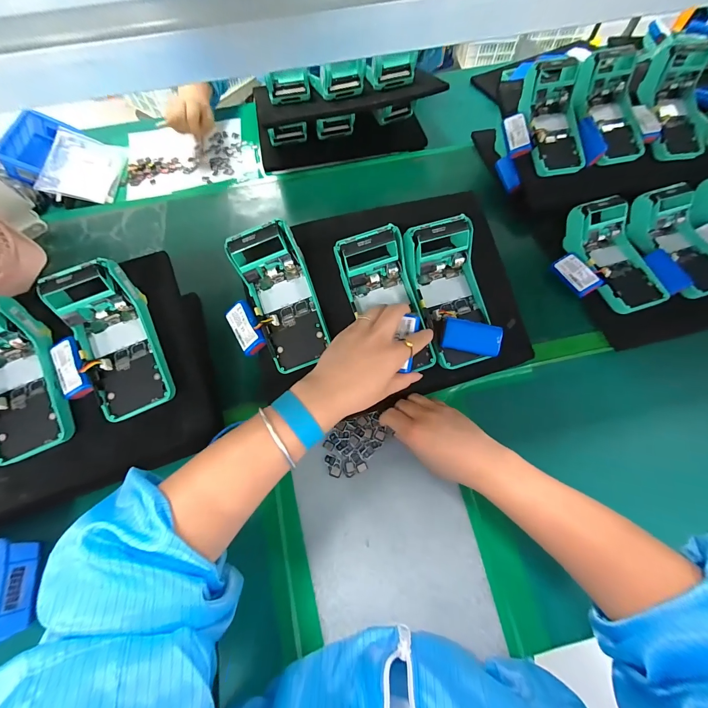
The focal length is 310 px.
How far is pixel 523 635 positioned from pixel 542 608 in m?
0.034

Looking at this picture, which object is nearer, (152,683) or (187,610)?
(152,683)

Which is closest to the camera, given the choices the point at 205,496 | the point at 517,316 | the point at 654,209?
the point at 205,496

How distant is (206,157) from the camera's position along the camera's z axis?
66.9 cm

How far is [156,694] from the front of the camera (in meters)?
0.163

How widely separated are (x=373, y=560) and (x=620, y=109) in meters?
0.802

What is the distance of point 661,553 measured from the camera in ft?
0.785

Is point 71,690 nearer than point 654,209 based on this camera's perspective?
Yes

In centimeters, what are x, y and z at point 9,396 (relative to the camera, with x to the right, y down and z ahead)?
(-38.2, 4.7, 34.9)

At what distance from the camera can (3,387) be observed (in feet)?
1.160

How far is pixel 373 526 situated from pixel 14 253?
0.682 meters

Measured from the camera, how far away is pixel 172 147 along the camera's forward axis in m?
0.691

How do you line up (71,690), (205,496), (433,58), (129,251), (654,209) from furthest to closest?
(433,58), (129,251), (654,209), (205,496), (71,690)

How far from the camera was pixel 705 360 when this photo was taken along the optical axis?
0.537 metres

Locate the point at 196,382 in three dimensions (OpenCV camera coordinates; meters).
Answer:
(-0.193, 0.035, 0.385)

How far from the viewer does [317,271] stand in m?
0.464

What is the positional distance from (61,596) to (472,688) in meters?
0.271

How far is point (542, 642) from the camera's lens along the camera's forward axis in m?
0.315

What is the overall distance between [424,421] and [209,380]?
0.873 ft

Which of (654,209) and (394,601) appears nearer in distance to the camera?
(394,601)

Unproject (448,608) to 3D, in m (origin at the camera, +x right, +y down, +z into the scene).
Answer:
(0.099, 0.266, 0.328)

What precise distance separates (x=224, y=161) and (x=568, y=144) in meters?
0.649

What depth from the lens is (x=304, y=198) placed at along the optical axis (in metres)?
0.609
